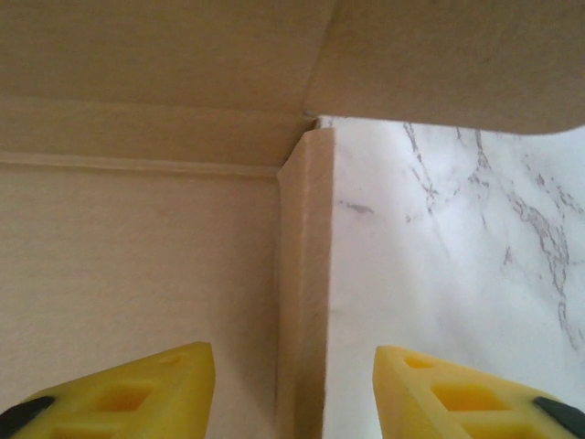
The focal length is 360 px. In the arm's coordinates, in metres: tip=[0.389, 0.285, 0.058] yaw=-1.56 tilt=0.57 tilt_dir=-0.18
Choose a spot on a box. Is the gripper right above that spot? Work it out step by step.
Box: pixel (106, 287)
Spot straight below the gripper: (294, 361)
Offset right in the image ≈ -0.065 m
Offset up in the image ≈ 0.017 m
Image right, in the arm's axes = (cos(yaw), sin(yaw)) = (cos(-1.56), sin(-1.56)) = (0.011, -1.000)
Image up, in the arm's axes = (-sin(yaw), cos(yaw)) = (1.000, 0.011)
Move = offset right · image right + offset up · image up = -0.065 · (0.011, -1.000) + 0.017 · (1.000, 0.011) = (0.016, 0.065) m
Goal = tip + move = (0.389, 0.285) + (0.016, 0.065) = (0.405, 0.350) m
Distance to move = √(0.016² + 0.065²) = 0.067 m
Lined up (within 0.02 m)? 0.067 ≥ 0.02, so no
